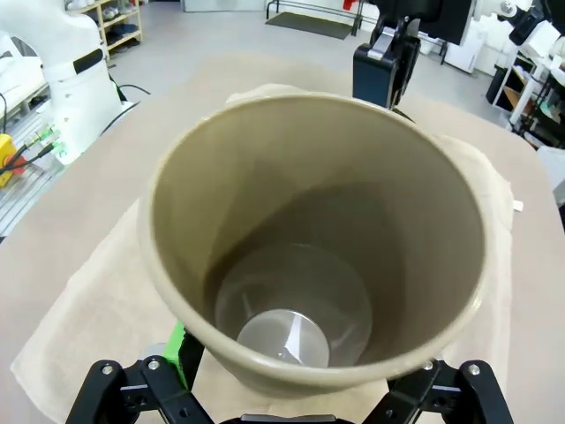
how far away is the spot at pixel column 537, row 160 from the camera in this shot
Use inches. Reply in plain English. Along the camera's viewing axis, the spot at pixel column 537, row 160 is 15.8 inches out.
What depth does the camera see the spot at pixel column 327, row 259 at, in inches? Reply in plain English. The spot at pixel column 327, row 259 has a depth from the camera of 6.1 inches.
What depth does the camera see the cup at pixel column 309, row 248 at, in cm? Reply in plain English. The estimated depth of the cup at pixel column 309, row 248 from the camera is 15.5 centimeters.
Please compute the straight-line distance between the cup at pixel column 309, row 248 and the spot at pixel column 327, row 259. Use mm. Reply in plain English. Measured point to point, the cup at pixel column 309, row 248 and the spot at pixel column 327, row 259 are 10 millimeters apart.
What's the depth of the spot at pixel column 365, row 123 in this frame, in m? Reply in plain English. The spot at pixel column 365, row 123 has a depth from the camera of 0.104 meters.
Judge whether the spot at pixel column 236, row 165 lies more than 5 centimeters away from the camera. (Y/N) Y.
